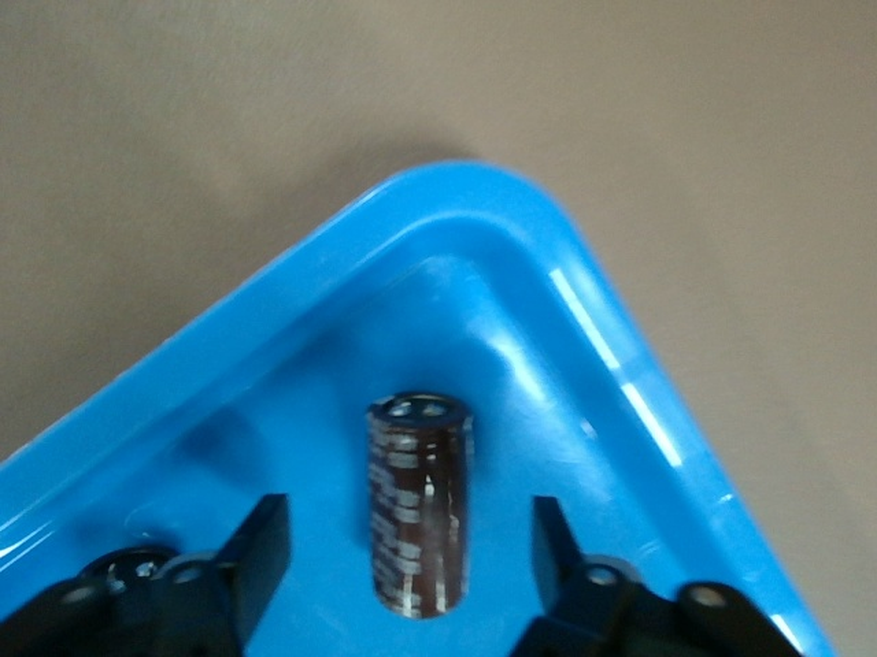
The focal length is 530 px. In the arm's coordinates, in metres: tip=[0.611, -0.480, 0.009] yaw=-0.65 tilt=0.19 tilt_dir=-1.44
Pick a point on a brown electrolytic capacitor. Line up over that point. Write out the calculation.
Brown electrolytic capacitor: pixel (420, 508)
Spot straight below the gripper: (409, 534)
Offset right in the picture ≈ 0.002 m
Offset up in the picture ≈ 0.018 m
Picture right, in the arm's axes = (cos(yaw), sin(yaw)) = (cos(-0.65), sin(-0.65)) = (0.796, -0.605)
Picture up, in the arm's axes = (-sin(yaw), cos(yaw)) = (0.605, 0.796)
Move = offset right * picture right + offset up * picture up = 0.002 * (0.796, -0.605) + 0.018 * (0.605, 0.796) = (0.012, 0.013) m
Goal = tip + move = (0.611, -0.480) + (0.012, 0.013) = (0.623, -0.467) m
Distance to move = sqrt(0.012^2 + 0.013^2) = 0.018 m
Lined up to begin with (within 0.02 m)? 0.018 < 0.02, so yes
